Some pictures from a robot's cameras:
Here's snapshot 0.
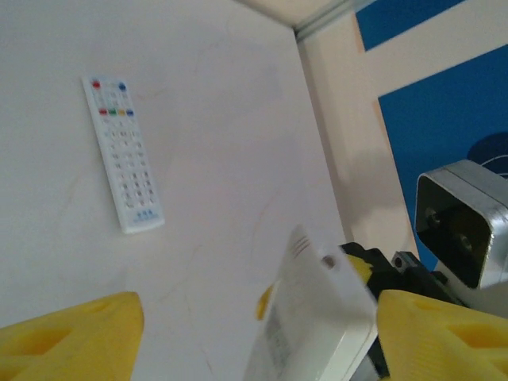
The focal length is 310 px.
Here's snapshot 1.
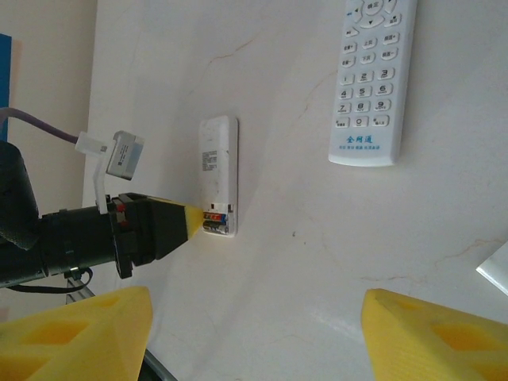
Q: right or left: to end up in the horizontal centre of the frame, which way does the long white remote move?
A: left
